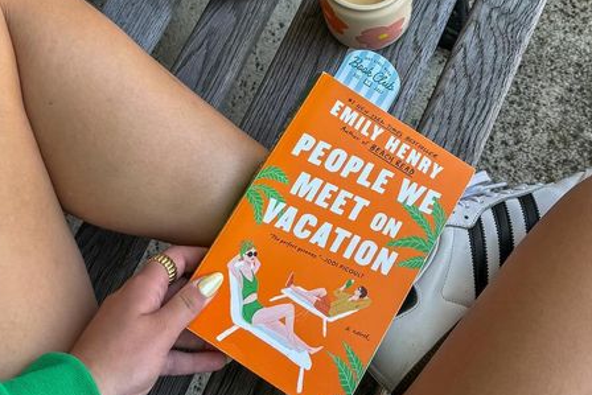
Operator: How wide must the gripper open to fit around the orange book cover at (328, 245)?
Robot: 13.4 cm.
Operator: What would a ruler say the orange book cover at (328, 245) is, lengthwise?
Robot: 20.7 cm.
Operator: How far are the white sneaker at (461, 271) and the orange book cover at (328, 245) from each other?
Robot: 11.0 cm.
